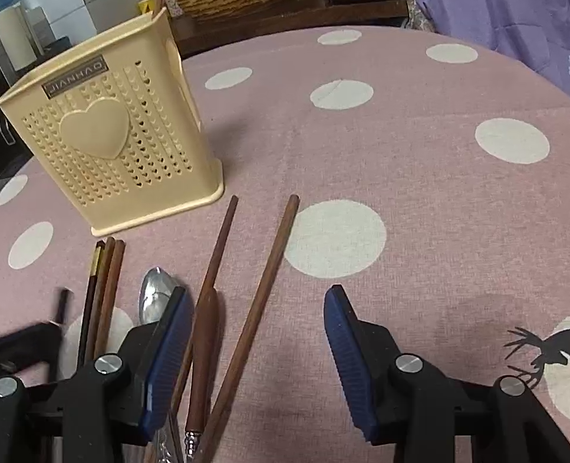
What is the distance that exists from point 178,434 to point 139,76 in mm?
225

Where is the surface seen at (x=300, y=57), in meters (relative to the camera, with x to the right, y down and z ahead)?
(0.026, -0.251, 0.484)

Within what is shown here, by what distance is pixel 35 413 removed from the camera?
2.35 inches

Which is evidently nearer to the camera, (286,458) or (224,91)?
(286,458)

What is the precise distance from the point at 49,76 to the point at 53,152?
67mm

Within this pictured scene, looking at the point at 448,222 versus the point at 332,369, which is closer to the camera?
the point at 332,369

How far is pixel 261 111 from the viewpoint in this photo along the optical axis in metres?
0.394

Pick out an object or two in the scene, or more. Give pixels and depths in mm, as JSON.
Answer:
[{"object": "brown chopstick", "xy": [262, 294], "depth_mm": 223}]

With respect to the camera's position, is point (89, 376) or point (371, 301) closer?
point (89, 376)

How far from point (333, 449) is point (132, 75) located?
254mm

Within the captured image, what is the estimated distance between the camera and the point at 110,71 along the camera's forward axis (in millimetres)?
206

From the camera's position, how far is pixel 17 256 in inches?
12.69

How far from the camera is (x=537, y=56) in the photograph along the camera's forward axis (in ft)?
1.768

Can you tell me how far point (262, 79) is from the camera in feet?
1.495

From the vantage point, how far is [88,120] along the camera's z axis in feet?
0.745

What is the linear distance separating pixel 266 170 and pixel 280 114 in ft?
0.318

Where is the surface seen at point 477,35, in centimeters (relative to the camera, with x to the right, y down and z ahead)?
(39.9, -38.2, 57.8)

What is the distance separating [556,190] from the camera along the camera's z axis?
22.0cm
